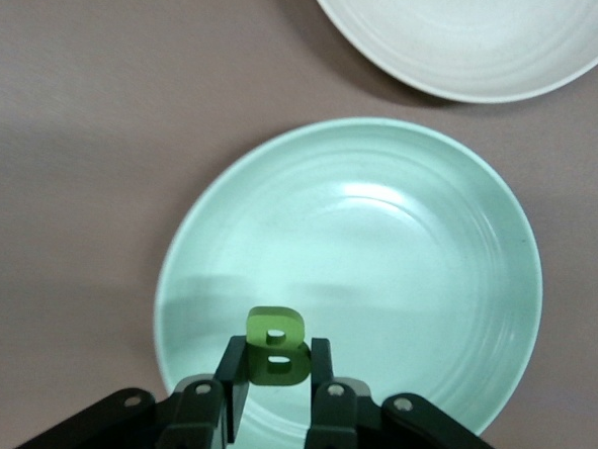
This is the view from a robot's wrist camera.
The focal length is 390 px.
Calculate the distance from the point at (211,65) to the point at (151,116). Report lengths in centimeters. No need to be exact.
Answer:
My estimate is 4 cm.
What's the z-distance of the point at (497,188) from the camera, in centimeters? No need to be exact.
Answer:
The depth is 20 cm.
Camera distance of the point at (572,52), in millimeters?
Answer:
I'd say 201 mm.
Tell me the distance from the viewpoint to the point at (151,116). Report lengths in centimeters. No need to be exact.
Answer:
Somewhere near 20 cm.
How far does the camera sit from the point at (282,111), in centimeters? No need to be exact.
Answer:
I'd say 20 cm.
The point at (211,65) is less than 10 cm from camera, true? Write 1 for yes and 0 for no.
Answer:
0
